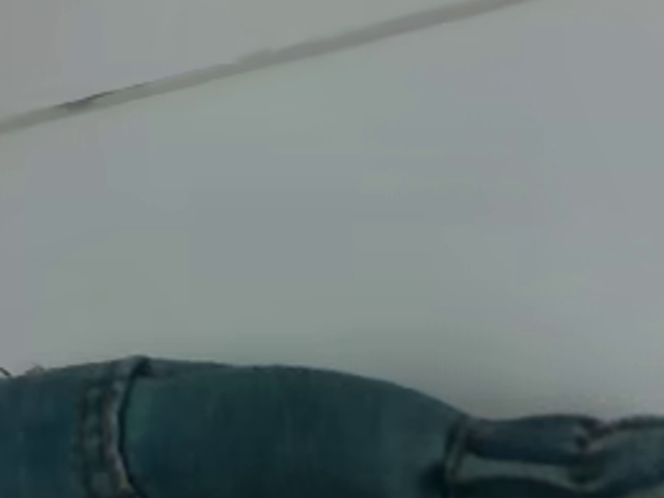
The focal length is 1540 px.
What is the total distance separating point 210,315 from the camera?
341 millimetres

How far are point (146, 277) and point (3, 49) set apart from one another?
4.15 inches

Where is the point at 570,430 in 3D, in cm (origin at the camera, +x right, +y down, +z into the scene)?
(3.8, 2.9, 25.0)

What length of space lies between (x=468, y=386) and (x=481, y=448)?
0.048m

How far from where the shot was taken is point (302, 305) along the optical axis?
13.00 inches

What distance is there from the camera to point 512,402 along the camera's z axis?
0.295 metres

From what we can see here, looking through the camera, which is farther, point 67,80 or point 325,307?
point 67,80

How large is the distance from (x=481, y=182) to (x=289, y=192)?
0.046 meters

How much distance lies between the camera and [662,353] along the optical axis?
28.8cm

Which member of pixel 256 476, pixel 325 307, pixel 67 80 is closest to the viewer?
pixel 256 476

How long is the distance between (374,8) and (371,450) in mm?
140

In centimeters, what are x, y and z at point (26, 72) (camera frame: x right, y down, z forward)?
(-8.2, -4.8, 41.6)

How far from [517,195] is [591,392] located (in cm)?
5.1

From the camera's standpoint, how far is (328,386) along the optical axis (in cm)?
27.7

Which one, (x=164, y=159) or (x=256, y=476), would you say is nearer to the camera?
(x=256, y=476)

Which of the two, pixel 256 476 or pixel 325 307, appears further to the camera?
pixel 325 307

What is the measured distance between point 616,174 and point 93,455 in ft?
0.385

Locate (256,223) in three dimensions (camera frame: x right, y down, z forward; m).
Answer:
(-0.017, -0.006, 0.349)

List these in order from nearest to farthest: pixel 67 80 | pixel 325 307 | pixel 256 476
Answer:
1. pixel 256 476
2. pixel 325 307
3. pixel 67 80

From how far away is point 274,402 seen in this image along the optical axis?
280 mm

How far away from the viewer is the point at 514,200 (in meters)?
0.322

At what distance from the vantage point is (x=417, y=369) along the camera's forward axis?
309 millimetres

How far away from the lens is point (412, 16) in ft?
1.193
